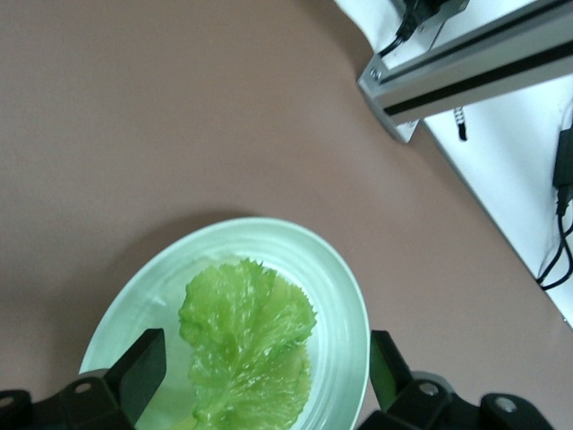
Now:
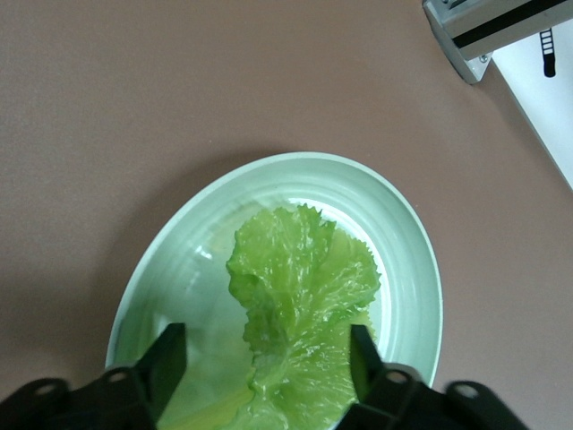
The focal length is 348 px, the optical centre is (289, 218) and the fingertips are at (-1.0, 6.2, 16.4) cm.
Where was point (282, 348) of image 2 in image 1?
[223, 382]
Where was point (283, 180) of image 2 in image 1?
[230, 238]
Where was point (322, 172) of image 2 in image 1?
[265, 231]
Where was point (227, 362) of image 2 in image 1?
[176, 394]
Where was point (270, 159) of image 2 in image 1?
[219, 225]
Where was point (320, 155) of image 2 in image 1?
[264, 220]
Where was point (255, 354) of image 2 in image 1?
[198, 387]
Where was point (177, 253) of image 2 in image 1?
[137, 303]
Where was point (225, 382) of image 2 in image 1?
[174, 412]
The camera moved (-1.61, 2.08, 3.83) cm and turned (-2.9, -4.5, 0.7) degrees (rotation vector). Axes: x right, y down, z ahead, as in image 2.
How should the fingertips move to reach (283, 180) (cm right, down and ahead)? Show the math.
Match in image 1: (230, 238)
Lens distortion: small
Without the rotation = (230, 238) rotated by (2.9, 4.5, -0.7) degrees = (258, 221)
Parallax in y = 221 - 180 = 41 px
Pixels from centre = 221 - 218 = 3 px
Depth = (focal length * move down - pixels from centre * move ahead) / parallax = (348 * 2.08 - 3 * 3.83) / 41 = (723.84 - 11.49) / 41 = 712.35 / 41 = 17.4 cm
Right of the camera = (x - centre x) * depth / focal length = (283 - 289) * 17.4 / 348 = -0.3 cm
Down from the camera = (y - centre y) * depth / focal length = (180 - 218) * 17.4 / 348 = -1.9 cm
Offset = (right, down, depth) - fingertips = (-0.3, -1.9, 17.4) - (-1.0, 6.2, 16.4) = (0.7, -8.1, 1.0) cm
Would the fingertips close on that exact spot? no
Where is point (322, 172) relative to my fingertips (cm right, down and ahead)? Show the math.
Match in image 1: (265, 231)
Lens distortion: small
Without the rotation = (265, 231) rotated by (2.9, 4.5, -0.7) degrees = (292, 213)
Parallax in y = 213 - 172 = 41 px
Pixels from centre = 213 - 218 = -5 px
Depth = (focal length * move down - pixels from centre * move ahead) / parallax = (348 * 2.08 - (-5) * 3.83) / 41 = (723.84 - (-19.15)) / 41 = 742.99 / 41 = 18.1 cm
Right of the camera = (x - centre x) * depth / focal length = (322 - 289) * 18.1 / 348 = 1.7 cm
Down from the camera = (y - centre y) * depth / focal length = (172 - 218) * 18.1 / 348 = -2.4 cm
Offset = (right, down, depth) - fingertips = (1.7, -2.4, 18.1) - (-1.0, 6.2, 16.4) = (2.7, -8.6, 1.7) cm
Would the fingertips close on that exact spot? no
